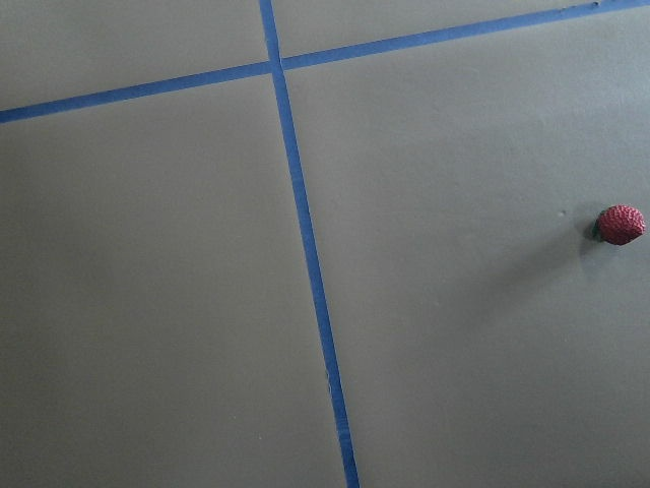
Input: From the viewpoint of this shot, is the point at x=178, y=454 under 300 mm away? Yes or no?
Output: no
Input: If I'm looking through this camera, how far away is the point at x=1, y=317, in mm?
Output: 379 mm.
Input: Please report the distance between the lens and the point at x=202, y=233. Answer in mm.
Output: It's about 380 mm away.
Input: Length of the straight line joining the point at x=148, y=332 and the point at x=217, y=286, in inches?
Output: It comes to 2.6 in.
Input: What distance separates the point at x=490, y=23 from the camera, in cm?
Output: That's 38.0 cm.
